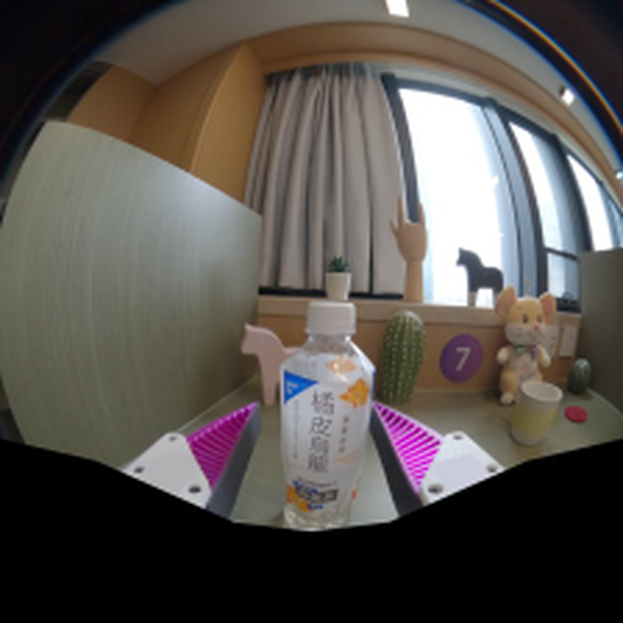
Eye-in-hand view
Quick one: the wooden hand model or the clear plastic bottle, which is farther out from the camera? the wooden hand model
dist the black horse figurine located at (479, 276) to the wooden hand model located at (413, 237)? 208 mm
